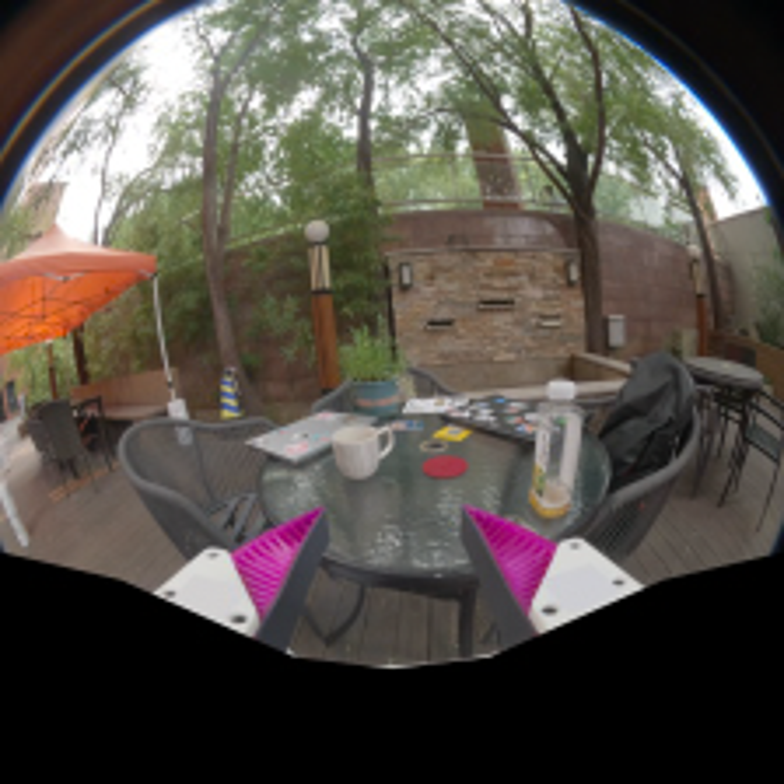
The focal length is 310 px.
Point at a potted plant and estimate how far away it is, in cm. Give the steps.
Pixel: (372, 362)
Edge pixels: (349, 380), (402, 362)
Apparent size = sqrt((402 - 349)^2 + (380 - 362)^2) = 56 px
Physical size: about 16.6 cm
Depth = focal length * physical size / apparent size = 310 * 16.6 / 56 = 91.9 cm
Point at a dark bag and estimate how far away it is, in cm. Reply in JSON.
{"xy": [642, 432], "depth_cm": 56.3}
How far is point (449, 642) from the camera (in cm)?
86.3
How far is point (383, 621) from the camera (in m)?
1.003
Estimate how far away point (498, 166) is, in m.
2.830
